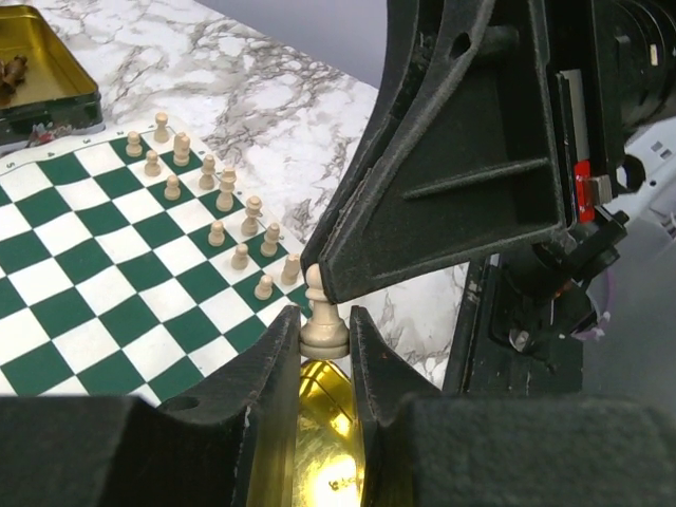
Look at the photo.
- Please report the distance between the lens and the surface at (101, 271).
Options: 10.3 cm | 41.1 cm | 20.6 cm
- 41.1 cm
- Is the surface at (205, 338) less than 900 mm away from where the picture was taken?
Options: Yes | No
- Yes
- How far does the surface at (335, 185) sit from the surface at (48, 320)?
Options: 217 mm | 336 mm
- 336 mm
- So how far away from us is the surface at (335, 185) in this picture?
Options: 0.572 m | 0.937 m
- 0.572 m
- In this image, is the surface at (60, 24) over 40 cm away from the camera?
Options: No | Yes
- Yes
